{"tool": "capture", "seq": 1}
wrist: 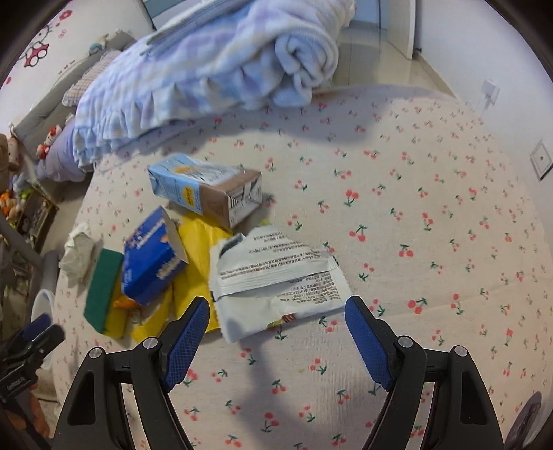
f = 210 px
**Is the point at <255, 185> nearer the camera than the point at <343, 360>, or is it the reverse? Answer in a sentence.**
When the point at <255, 185> and the point at <343, 360> are compared by distance to the camera, the closer is the point at <343, 360>.

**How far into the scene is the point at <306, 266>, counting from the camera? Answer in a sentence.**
Seen from the camera, the point at <306, 266> lies at a depth of 15.6cm.

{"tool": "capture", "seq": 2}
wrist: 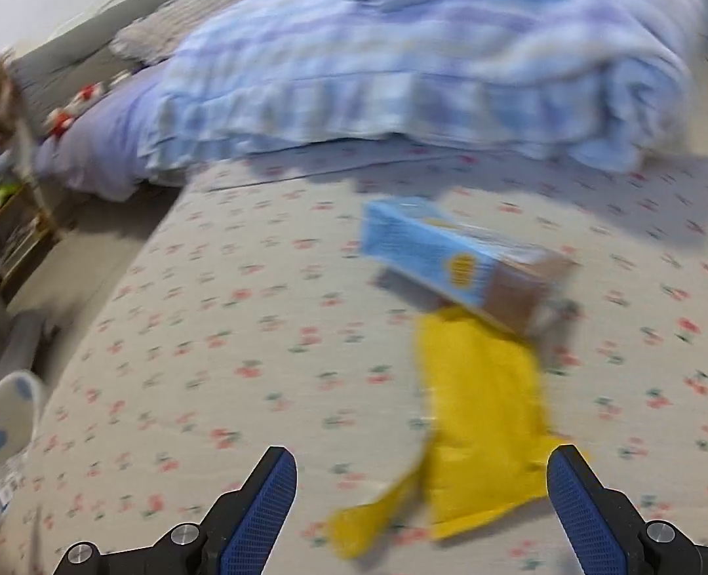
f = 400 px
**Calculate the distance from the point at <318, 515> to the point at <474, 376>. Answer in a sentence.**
The estimated distance from the point at <474, 376> to the point at <318, 515> is 10.3cm.

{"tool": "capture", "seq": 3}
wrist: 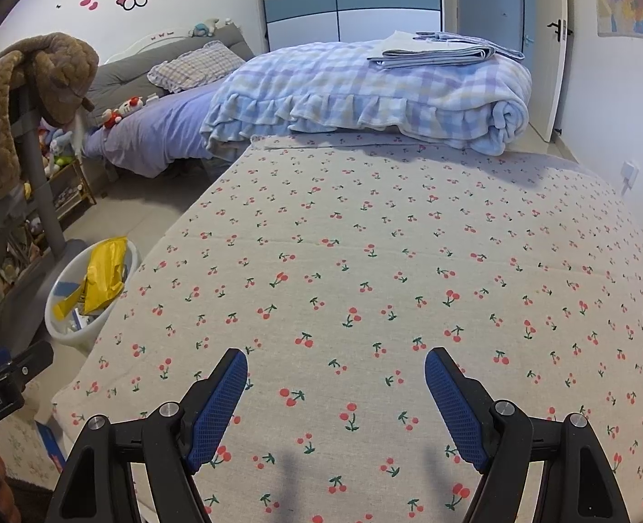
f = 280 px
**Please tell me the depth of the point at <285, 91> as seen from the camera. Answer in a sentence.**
The point at <285, 91> has a depth from the camera of 48.5cm.

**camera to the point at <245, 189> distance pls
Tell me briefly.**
The depth of the point at <245, 189> is 39.0cm.

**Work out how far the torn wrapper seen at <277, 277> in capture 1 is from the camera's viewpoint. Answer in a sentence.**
From where the picture was taken, the torn wrapper seen at <277, 277> in capture 1 is about 15.0cm away.

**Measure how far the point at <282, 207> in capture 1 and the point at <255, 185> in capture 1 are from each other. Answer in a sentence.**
In the real scene, the point at <282, 207> in capture 1 and the point at <255, 185> in capture 1 are separated by 3.3cm, point to point.

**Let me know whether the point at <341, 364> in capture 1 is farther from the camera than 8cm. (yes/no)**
yes

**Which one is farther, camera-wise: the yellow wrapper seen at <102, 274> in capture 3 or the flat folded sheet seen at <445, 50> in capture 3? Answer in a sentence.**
Of the yellow wrapper seen at <102, 274> in capture 3 and the flat folded sheet seen at <445, 50> in capture 3, the more distant from the viewpoint is the flat folded sheet.

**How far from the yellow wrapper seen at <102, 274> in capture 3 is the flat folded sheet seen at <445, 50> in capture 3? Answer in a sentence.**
The flat folded sheet seen at <445, 50> in capture 3 and the yellow wrapper seen at <102, 274> in capture 3 sit about 60.4cm from each other.

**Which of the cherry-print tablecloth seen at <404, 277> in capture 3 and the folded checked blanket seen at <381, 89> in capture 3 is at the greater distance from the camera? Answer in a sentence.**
Comparing the folded checked blanket seen at <381, 89> in capture 3 and the cherry-print tablecloth seen at <404, 277> in capture 3, the more distant object is the folded checked blanket.

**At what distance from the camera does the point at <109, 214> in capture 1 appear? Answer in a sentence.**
The distance between the lens and the point at <109, 214> in capture 1 is 25.0cm.

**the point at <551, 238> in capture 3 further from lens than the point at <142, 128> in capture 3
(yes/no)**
no

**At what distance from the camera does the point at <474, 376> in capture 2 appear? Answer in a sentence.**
The distance from the camera to the point at <474, 376> in capture 2 is 18.4cm.

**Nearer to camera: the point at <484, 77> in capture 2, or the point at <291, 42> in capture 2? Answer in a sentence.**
In the depth comparison of the point at <484, 77> in capture 2 and the point at <291, 42> in capture 2, the closer one is the point at <484, 77> in capture 2.

